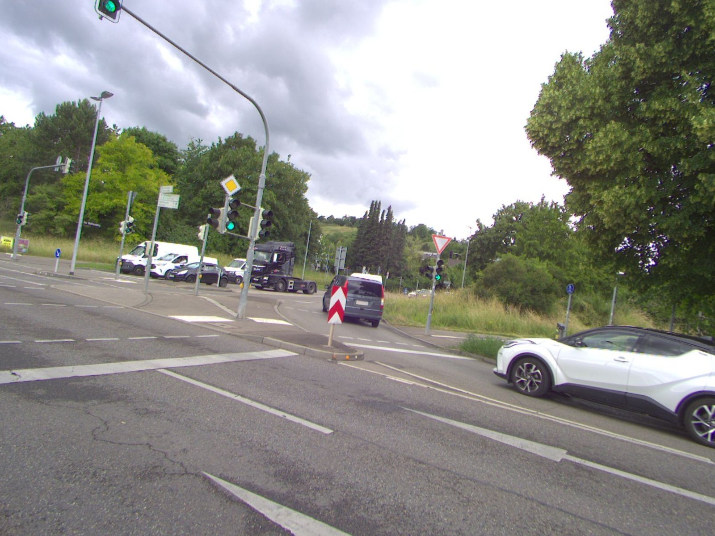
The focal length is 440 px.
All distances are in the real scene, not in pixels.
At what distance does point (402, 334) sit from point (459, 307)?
26.3ft

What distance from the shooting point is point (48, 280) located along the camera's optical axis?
1753 centimetres

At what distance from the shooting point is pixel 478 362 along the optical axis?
40.4ft

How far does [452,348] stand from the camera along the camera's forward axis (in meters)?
14.7

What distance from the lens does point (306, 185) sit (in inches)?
2423

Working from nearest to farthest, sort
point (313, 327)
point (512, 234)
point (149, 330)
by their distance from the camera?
point (149, 330), point (313, 327), point (512, 234)

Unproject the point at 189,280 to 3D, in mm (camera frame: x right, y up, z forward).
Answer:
(-10476, -746, 27721)

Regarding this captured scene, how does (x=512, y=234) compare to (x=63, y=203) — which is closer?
(x=512, y=234)

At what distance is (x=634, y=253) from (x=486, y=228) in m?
33.8

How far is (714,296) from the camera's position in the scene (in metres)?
10.9

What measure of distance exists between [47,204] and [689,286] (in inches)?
2028

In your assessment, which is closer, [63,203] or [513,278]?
[513,278]

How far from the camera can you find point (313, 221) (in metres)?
73.2

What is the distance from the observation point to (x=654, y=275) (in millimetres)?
11683

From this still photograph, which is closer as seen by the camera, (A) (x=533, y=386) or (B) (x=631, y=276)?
(A) (x=533, y=386)

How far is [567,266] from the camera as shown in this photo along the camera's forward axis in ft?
107

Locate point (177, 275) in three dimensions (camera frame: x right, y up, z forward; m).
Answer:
(-11.18, -0.48, 27.58)

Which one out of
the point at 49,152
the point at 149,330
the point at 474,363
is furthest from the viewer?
the point at 49,152

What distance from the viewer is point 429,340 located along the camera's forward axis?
16.7 meters

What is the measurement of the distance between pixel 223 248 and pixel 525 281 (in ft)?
130

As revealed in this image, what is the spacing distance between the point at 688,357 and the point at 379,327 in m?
12.2

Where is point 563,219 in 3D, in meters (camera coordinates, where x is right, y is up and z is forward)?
(16.20, 3.62, 34.49)

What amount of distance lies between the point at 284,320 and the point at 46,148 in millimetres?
48876
